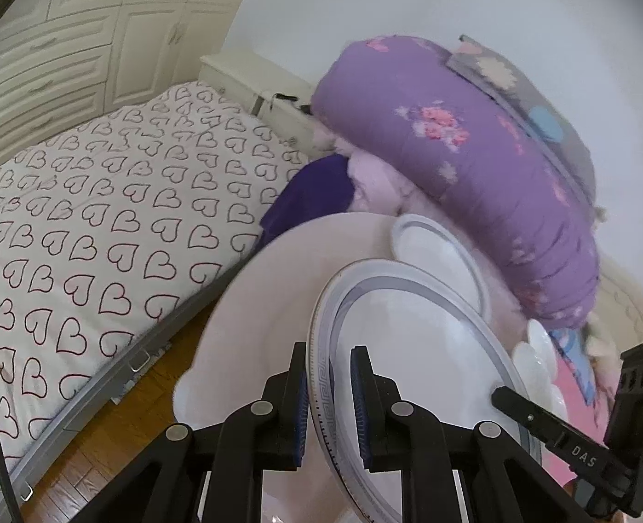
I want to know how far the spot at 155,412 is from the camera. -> Roughly 79.7 centimeters
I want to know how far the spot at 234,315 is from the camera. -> Roughly 24.3 centimeters
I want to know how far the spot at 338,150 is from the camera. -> Roughly 88.5 centimeters
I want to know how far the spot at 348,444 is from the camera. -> Roughly 9.9 centimeters
